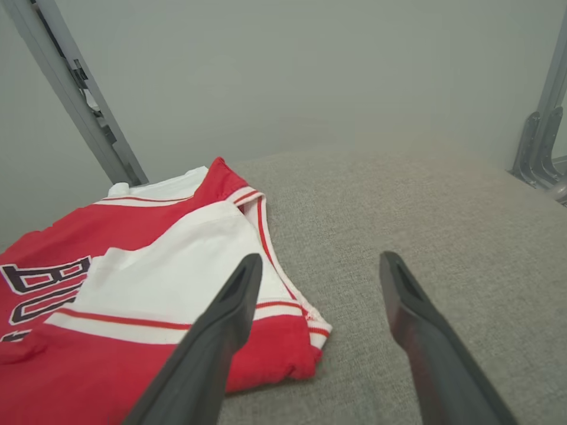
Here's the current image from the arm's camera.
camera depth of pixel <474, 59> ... 0.589 m
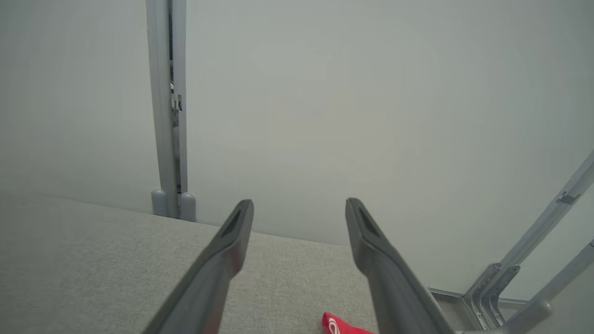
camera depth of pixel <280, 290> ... 0.285 m
